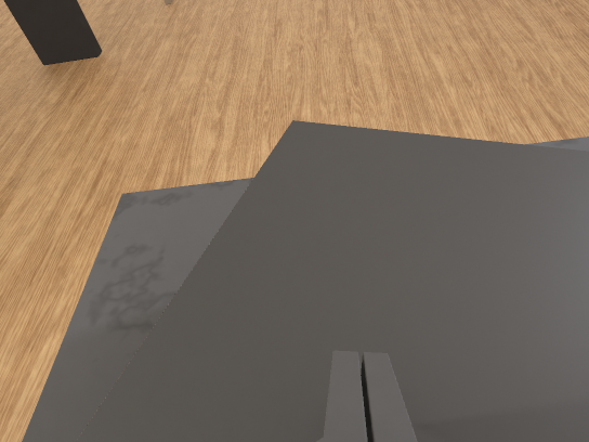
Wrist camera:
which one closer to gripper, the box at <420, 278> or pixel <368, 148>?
The box
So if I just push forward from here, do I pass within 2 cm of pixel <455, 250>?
No
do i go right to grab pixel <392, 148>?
Yes
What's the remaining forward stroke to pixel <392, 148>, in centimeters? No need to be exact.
9 cm
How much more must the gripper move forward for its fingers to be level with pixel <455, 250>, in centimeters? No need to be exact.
5 cm
